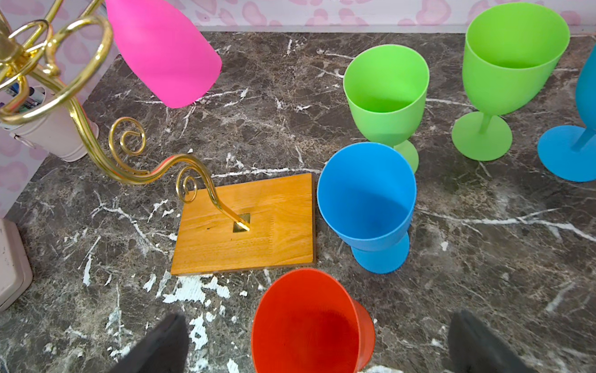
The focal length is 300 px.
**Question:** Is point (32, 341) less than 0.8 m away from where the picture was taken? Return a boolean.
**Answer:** true

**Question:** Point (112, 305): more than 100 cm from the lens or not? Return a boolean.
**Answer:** false

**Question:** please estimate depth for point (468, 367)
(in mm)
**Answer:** 84 mm

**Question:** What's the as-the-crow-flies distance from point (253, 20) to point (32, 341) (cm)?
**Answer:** 67.1 cm

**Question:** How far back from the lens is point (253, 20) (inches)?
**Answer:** 26.3 in

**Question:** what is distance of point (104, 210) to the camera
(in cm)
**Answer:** 57.0 cm

